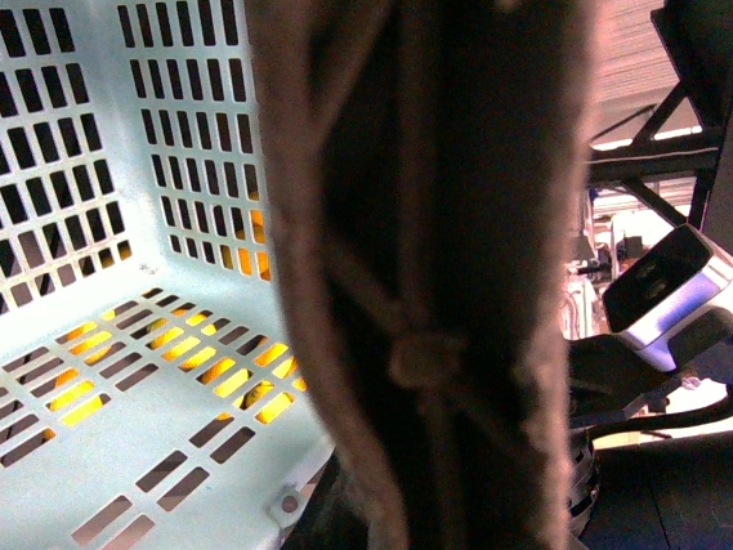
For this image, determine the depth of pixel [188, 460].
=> 22.2 cm
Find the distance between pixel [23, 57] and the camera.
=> 25.6 cm
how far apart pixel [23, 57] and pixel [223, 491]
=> 23.4 cm
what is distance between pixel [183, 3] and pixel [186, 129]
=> 6.2 cm
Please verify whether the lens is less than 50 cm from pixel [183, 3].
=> yes
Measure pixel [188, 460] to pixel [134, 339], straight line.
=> 11.6 cm
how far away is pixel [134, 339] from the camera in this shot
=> 30.9 cm
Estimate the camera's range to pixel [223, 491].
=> 20.7 cm
